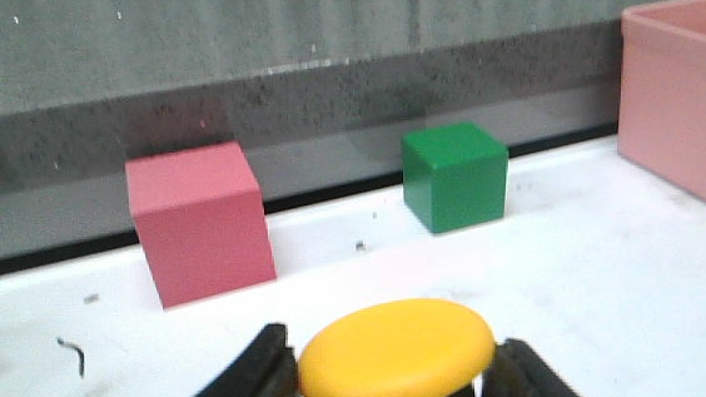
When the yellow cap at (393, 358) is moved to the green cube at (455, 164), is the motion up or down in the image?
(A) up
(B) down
A
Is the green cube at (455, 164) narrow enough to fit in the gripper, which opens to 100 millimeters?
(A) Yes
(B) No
A
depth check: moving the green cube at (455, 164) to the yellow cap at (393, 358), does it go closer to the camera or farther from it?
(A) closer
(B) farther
A
